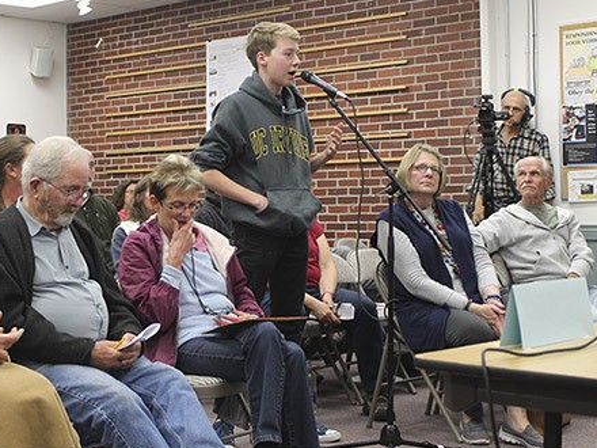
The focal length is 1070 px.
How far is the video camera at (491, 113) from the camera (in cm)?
646.5
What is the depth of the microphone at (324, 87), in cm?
402.7
